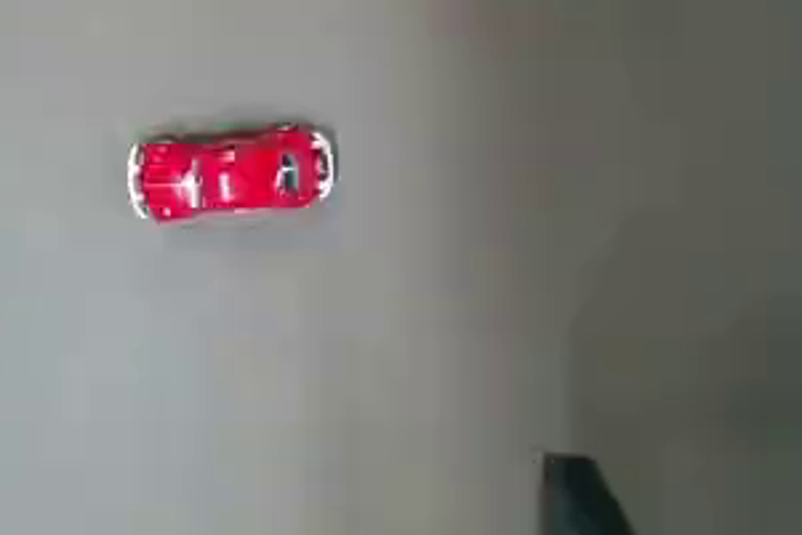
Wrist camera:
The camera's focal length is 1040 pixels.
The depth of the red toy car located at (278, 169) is 579 millimetres.
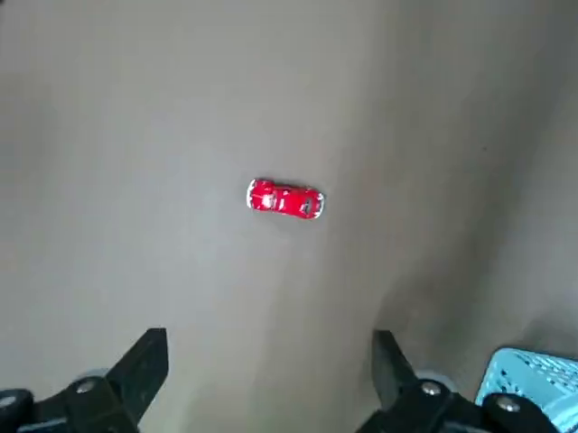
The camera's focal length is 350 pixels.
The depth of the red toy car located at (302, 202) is 524 millimetres.
